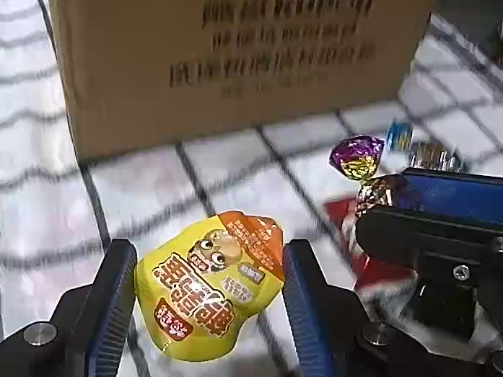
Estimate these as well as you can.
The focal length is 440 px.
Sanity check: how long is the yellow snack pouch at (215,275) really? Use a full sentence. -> Measured along its longest side, the yellow snack pouch at (215,275) is about 0.044 m.
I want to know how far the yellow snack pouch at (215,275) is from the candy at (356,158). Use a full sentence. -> The yellow snack pouch at (215,275) and the candy at (356,158) sit about 0.181 m from each other.
